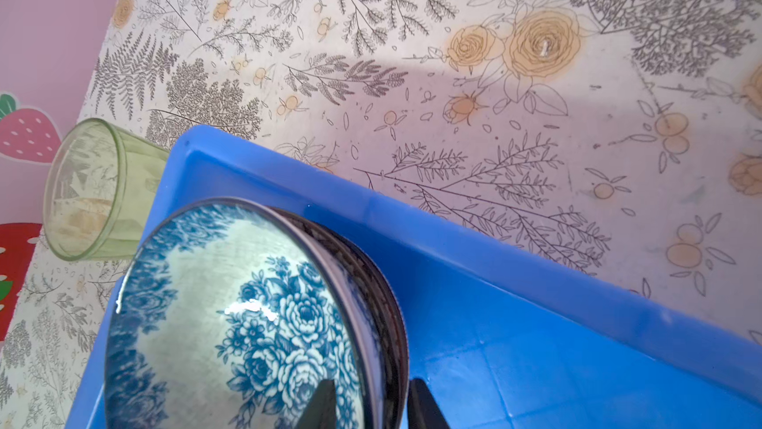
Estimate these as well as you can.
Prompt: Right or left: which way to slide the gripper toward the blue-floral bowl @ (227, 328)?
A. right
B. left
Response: B

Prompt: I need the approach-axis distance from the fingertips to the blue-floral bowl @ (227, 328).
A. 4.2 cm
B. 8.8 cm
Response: A

